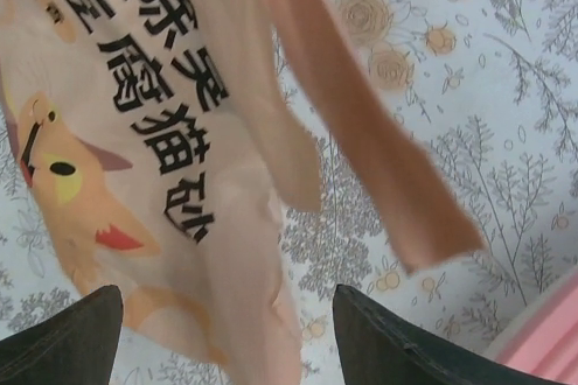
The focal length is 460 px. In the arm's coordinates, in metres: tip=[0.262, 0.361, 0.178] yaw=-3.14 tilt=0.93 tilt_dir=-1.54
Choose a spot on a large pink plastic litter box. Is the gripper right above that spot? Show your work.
Large pink plastic litter box: at (557, 338)
Where the gripper would land: (240, 281)
Error right in the picture ≈ 0.155 m
Error up in the picture ≈ -0.025 m
Picture right, in the arm's axes = (cos(yaw), sin(yaw)) = (cos(-3.14), sin(-3.14)) = (-1.000, -0.002)
Picture up, in the arm's axes = (-sin(yaw), cos(yaw)) = (0.002, -1.000)
Move = error right * picture right + error up * picture up = 0.155 * (-1.000, -0.002) + (-0.025) * (0.002, -1.000) = (-0.155, 0.025) m
Target = tip + move = (0.262, 0.361) + (-0.155, 0.025) = (0.107, 0.386) m
Distance to move = sqrt((-0.155)^2 + 0.025^2) = 0.157 m
Lined up (within 0.02 m)? 0.157 >= 0.02, so no
